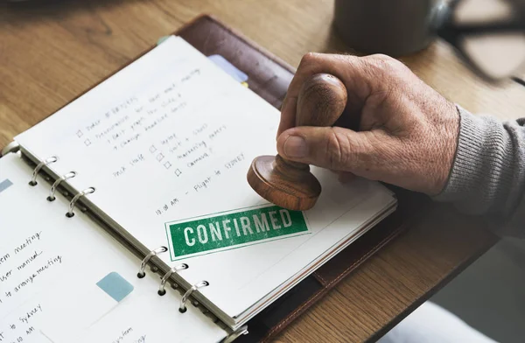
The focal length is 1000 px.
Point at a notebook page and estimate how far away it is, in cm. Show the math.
Position in the image: (194, 171)
Edges: (76, 100), (323, 252)
Size in pixels = sqrt((323 - 76)^2 + (252 - 100)^2) = 290 px
Real size: about 19.2 cm
Depth = focal length * real size / size in pixels = 1000 * 19.2 / 290 = 66.2 cm
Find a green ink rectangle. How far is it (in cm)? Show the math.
Position in the image: (232, 229)
Edges: (169, 240), (304, 219)
Size in pixels = sqrt((304 - 169)^2 + (240 - 219)^2) = 137 px
Real size: about 8.6 cm
Depth = focal length * real size / size in pixels = 1000 * 8.6 / 137 = 62.8 cm
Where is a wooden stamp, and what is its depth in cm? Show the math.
Position in the image: (292, 173)
Edges: (273, 203), (331, 75)
Size in pixels = sqrt((331 - 273)^2 + (203 - 75)^2) = 141 px
Real size: about 8.8 cm
Depth = focal length * real size / size in pixels = 1000 * 8.8 / 141 = 62.4 cm
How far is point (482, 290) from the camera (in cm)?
85.7
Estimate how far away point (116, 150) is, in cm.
66.6
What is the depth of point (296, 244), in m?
0.625
